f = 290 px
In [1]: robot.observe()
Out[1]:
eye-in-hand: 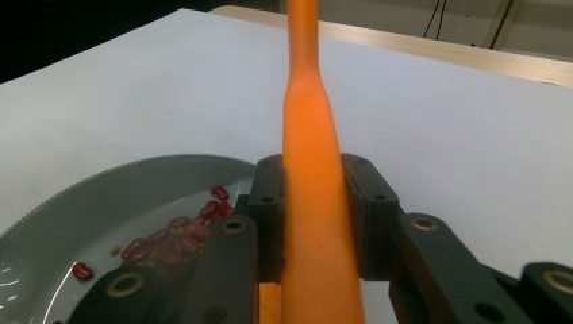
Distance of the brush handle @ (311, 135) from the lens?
approx. 117 mm
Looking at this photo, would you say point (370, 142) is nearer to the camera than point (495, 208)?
no
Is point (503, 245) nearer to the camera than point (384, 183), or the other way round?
point (384, 183)
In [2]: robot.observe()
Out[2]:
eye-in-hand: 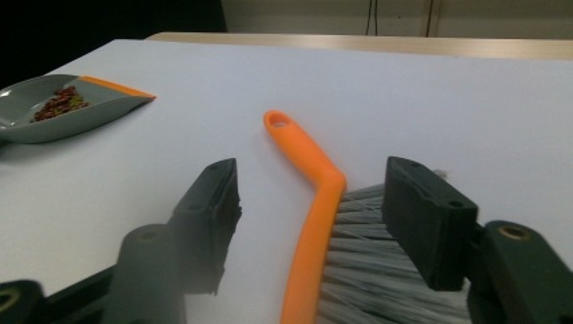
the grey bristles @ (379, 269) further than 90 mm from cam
yes
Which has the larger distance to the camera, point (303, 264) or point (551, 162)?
point (551, 162)
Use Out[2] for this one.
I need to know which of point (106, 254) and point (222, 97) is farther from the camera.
point (222, 97)
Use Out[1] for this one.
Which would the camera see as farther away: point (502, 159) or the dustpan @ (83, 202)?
point (502, 159)
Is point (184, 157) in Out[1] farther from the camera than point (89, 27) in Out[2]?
no
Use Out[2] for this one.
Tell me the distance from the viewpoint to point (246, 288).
approx. 154 mm
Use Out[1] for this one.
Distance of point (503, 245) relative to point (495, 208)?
approx. 26 mm
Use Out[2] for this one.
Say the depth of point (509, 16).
approx. 1096 mm
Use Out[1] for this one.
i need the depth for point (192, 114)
approx. 287 mm
